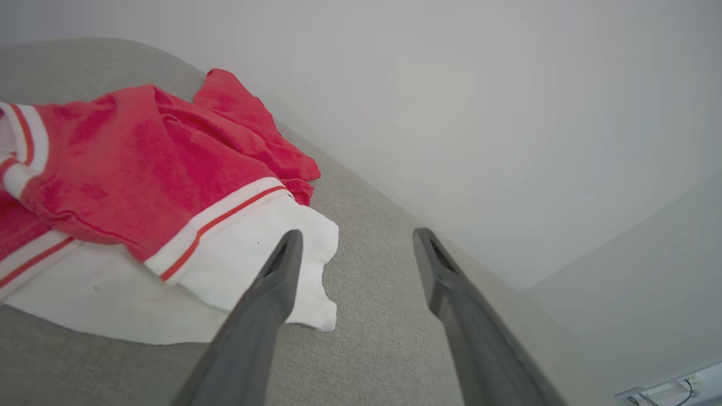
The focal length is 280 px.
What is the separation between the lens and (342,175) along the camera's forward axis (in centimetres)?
41.9

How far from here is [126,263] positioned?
0.17 m

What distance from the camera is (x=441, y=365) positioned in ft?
0.87

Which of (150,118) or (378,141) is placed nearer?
(150,118)

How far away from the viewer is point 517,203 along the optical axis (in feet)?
2.11

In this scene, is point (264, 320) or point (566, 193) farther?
point (566, 193)

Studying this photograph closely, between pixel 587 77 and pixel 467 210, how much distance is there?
344 mm

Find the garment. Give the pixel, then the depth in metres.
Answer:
(141, 186), 0.148 metres

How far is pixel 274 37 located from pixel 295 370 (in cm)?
52.4

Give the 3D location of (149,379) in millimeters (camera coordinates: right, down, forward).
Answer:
(-115, 102, 147)

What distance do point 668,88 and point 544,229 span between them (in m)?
0.37

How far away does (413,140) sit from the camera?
582 mm

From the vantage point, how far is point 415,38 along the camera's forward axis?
1.588 feet

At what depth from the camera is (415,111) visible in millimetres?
550

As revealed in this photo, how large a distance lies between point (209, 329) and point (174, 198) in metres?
0.09

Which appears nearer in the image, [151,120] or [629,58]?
[151,120]

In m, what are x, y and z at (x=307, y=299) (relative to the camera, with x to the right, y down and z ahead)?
(-0.040, 0.079, 0.211)

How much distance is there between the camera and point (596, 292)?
81.1 cm
